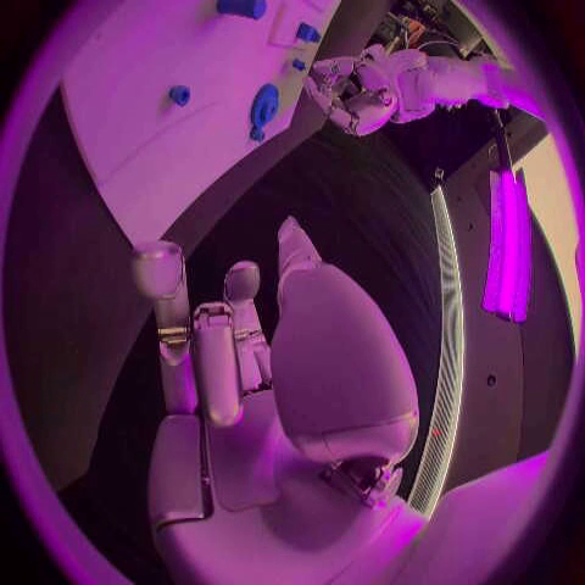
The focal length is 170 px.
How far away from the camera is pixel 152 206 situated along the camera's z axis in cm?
13.7

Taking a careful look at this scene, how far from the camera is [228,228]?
1.128 feet

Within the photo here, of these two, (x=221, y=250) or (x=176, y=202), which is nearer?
(x=176, y=202)

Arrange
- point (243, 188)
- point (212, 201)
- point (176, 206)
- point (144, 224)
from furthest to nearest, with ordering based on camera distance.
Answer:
point (243, 188)
point (212, 201)
point (176, 206)
point (144, 224)

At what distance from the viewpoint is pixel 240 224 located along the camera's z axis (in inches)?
14.18

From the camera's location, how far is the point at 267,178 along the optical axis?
1.365 feet

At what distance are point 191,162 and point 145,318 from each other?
9.26 inches

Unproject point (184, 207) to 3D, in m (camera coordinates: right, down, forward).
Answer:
(-0.150, -0.097, 0.197)

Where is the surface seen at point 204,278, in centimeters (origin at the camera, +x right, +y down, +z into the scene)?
(-17.0, -2.1, 30.7)

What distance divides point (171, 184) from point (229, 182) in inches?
5.84

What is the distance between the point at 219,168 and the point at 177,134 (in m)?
0.114

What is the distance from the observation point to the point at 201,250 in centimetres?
30.9

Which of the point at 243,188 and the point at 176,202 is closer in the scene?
the point at 176,202

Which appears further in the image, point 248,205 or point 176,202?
point 248,205

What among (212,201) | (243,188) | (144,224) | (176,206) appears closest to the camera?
(144,224)

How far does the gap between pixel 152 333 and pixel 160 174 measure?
230 mm

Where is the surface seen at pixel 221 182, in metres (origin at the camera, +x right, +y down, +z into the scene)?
(-0.117, -0.154, 0.250)

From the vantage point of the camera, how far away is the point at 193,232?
259 mm

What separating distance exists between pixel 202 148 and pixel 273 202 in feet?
0.882

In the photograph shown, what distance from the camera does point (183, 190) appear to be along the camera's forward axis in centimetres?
17.4

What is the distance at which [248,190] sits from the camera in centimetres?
38.1

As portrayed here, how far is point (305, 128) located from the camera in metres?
0.454

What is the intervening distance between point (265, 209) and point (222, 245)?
13.9cm
